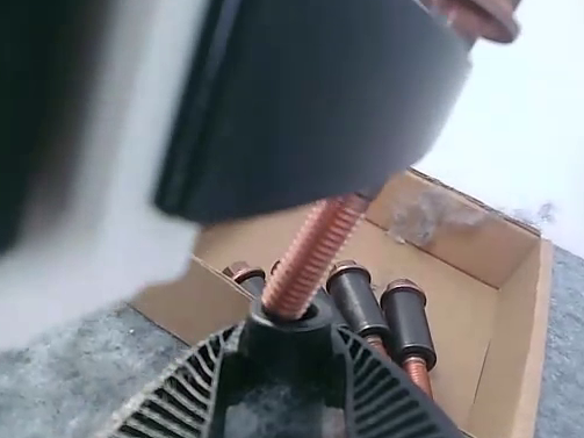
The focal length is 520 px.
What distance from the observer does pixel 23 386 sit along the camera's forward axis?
0.164 m

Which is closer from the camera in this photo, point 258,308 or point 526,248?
point 258,308

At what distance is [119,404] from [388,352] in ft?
0.340

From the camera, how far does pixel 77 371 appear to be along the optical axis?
6.80 inches

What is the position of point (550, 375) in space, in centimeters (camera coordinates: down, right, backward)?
(7.5, 12.3, -24.2)

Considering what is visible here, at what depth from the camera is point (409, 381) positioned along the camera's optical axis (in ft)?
0.318

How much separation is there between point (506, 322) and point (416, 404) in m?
0.165

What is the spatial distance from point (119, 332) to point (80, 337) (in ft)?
0.041

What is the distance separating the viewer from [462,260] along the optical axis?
0.947 ft

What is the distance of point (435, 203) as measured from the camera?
282 mm

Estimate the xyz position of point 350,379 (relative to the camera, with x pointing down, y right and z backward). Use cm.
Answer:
(3.1, 1.1, -10.1)

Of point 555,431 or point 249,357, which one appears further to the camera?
point 555,431

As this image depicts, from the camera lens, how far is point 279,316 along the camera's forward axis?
110 millimetres

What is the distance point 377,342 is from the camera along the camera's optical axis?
0.668 ft

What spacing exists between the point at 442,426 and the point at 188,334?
0.122 m

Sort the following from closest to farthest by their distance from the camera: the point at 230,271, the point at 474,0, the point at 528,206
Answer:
the point at 474,0
the point at 230,271
the point at 528,206

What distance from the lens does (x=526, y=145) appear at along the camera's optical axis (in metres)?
0.368

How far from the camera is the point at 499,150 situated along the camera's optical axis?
0.377 meters

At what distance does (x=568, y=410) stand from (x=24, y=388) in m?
0.216

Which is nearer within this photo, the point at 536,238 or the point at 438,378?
the point at 438,378

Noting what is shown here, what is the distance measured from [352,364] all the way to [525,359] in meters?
0.107

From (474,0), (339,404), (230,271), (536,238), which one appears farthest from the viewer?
(536,238)

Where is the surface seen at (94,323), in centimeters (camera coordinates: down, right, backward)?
(3.7, -7.0, -19.0)
